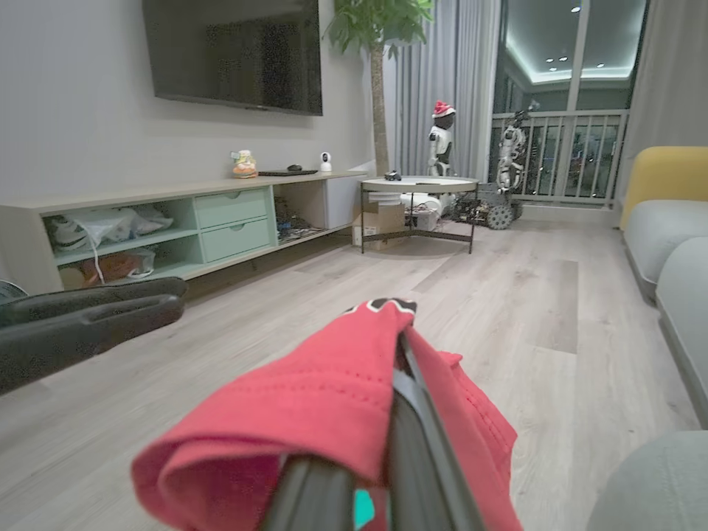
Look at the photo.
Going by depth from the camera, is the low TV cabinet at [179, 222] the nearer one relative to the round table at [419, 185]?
yes
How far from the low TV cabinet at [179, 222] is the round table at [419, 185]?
roughly 1.34m
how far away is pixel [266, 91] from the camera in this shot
roughly 2.20m
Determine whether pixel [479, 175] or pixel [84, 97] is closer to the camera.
pixel [84, 97]
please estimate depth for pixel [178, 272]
roughly 1.60m
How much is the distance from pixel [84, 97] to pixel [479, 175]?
roughly 3.21m
